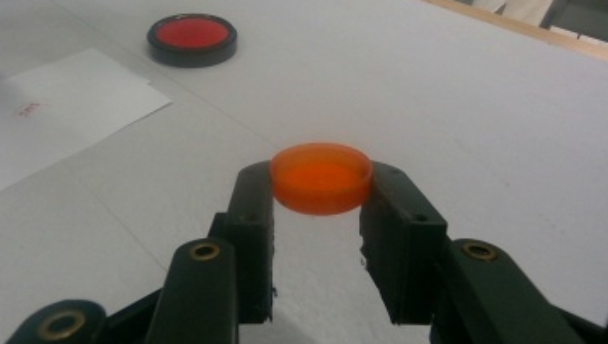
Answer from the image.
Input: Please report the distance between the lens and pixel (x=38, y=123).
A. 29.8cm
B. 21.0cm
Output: B. 21.0cm
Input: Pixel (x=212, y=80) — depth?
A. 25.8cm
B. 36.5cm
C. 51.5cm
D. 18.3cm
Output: A. 25.8cm
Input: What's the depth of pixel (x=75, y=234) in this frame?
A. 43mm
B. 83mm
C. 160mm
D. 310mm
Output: C. 160mm
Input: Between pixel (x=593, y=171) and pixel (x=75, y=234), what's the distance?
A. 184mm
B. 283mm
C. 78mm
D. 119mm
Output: B. 283mm
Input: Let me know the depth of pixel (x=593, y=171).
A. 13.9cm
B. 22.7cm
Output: B. 22.7cm
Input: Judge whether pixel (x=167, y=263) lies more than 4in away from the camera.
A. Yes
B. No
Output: A. Yes
